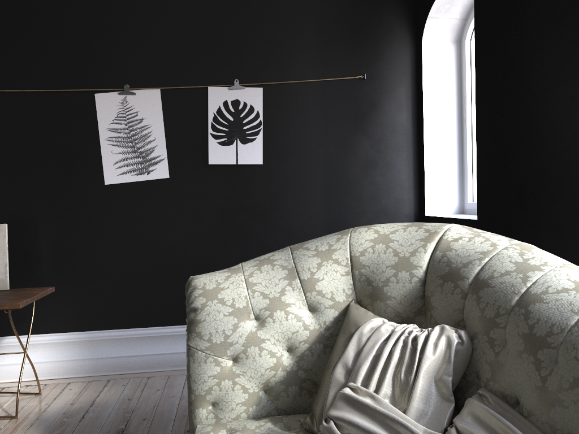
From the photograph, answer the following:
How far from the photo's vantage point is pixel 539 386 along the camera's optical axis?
1254 millimetres

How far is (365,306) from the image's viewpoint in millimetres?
1941

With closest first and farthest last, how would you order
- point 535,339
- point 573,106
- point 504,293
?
point 535,339
point 504,293
point 573,106

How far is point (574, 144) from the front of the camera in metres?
2.14

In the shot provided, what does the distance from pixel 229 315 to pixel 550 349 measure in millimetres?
1124

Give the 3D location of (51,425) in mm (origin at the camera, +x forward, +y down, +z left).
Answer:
(2887, 1142, 1373)

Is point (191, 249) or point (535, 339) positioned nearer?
point (535, 339)

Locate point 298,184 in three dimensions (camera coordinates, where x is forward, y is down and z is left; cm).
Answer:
(382, -32, -7)

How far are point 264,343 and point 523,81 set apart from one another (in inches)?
71.1

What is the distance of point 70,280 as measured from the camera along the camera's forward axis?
367cm

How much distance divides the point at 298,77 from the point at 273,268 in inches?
84.7

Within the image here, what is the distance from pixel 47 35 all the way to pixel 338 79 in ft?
6.98

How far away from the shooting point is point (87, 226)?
3.67 meters

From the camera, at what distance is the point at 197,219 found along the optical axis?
148 inches

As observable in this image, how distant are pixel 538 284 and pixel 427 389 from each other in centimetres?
44

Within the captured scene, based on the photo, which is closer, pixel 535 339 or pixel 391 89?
pixel 535 339

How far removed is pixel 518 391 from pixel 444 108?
2879 mm

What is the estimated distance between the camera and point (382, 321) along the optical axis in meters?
1.78

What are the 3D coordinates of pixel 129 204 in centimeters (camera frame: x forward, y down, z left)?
(369, -17, 118)

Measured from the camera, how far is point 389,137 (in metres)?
3.88

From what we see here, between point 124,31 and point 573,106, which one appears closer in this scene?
point 573,106

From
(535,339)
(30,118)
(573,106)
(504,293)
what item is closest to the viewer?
(535,339)

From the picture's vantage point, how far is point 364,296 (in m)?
1.94
